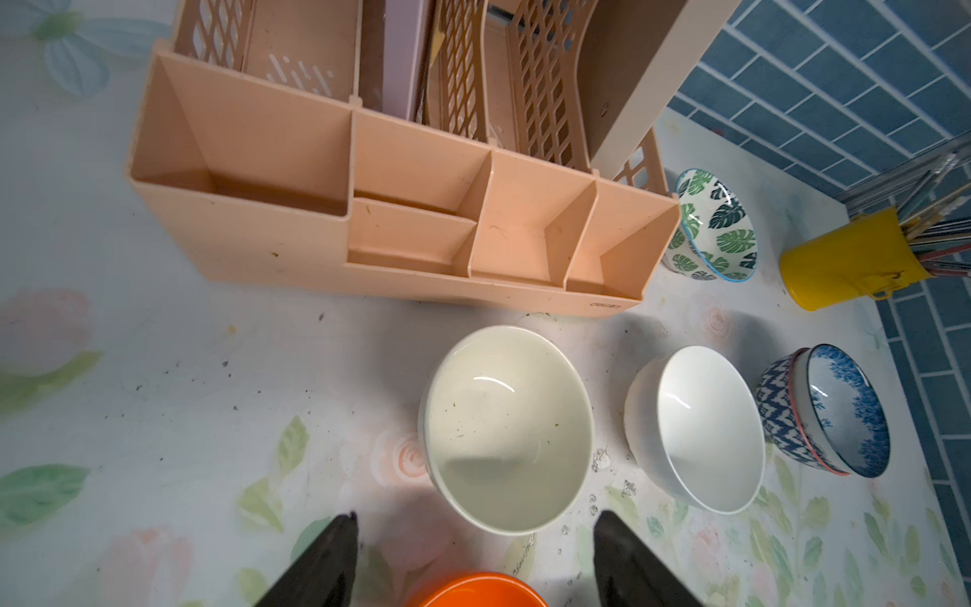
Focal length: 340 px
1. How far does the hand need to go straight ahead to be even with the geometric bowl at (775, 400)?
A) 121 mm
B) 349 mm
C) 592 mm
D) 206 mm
D)
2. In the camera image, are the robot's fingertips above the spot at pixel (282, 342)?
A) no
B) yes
A)
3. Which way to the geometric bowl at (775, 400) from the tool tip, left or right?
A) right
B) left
A)
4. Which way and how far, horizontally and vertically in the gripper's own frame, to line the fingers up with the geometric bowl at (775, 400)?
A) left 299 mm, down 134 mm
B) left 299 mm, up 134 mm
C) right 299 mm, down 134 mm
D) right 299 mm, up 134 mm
C)
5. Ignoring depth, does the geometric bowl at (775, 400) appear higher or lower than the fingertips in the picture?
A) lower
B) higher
B)
